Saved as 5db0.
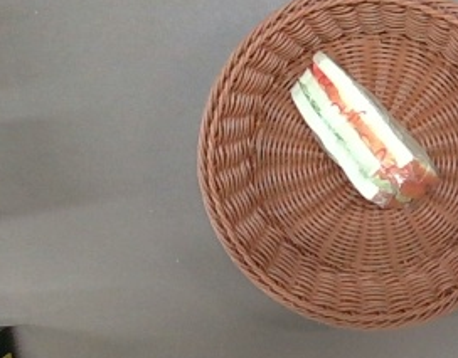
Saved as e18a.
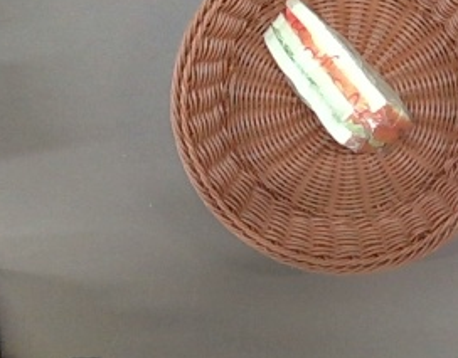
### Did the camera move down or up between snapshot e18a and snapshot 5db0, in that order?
up

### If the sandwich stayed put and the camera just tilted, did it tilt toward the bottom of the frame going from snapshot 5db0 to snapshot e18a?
yes

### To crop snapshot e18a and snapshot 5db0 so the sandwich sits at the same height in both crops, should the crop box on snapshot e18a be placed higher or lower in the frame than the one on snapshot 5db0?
higher

